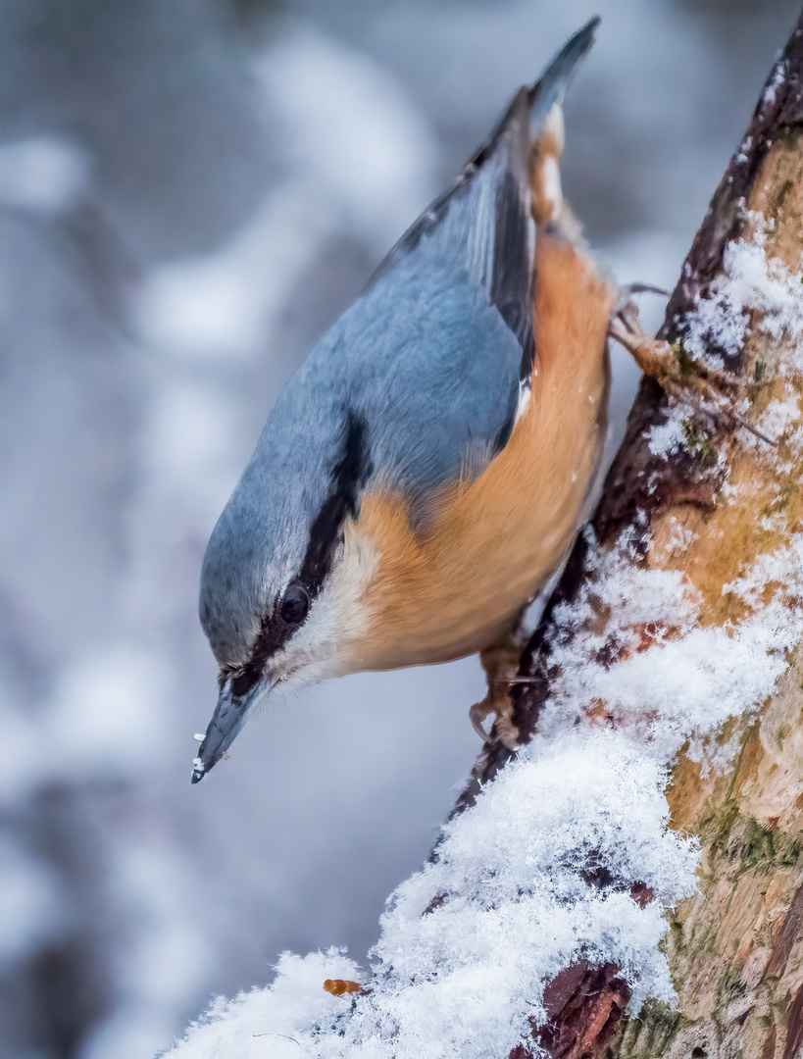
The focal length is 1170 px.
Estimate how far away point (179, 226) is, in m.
0.256
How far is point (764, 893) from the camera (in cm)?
14.5
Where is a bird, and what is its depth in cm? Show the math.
Location: (425, 440)
Edge pixels: (197, 780), (594, 23)
Apparent size = sqrt((594 - 197)^2 + (780 - 23)^2) = 855 px
Actual size ≈ 13.2 cm
Depth = focal length * actual size / apparent size = 1170 * 13.2 / 855 = 18.1 cm
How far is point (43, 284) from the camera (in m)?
0.254
